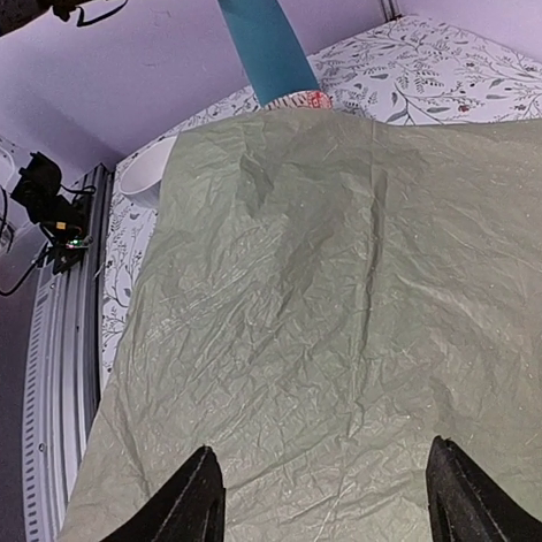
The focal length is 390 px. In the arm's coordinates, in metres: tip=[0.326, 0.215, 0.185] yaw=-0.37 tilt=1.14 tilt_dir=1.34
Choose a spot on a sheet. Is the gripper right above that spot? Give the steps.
Sheet: at (360, 289)
Going straight down, the gripper lands at: (403, 500)
Offset right in the image ≈ -0.019 m
Offset up in the image ≈ 0.175 m
Image right, in the arm's axes = (cos(yaw), sin(yaw)) = (cos(-0.37), sin(-0.37)) = (0.932, -0.362)
Image up, in the arm's axes = (-sin(yaw), cos(yaw)) = (0.362, 0.932)
Move = offset right × image right + offset up × image up = -0.019 × (0.932, -0.362) + 0.175 × (0.362, 0.932) = (0.046, 0.170) m
New position = tip + move = (0.326, 0.215) + (0.046, 0.170) = (0.372, 0.385) m
Length of the move = √(0.046² + 0.170²) = 0.176 m
Lined up (within 0.02 m)? 0.176 ≥ 0.02, so no
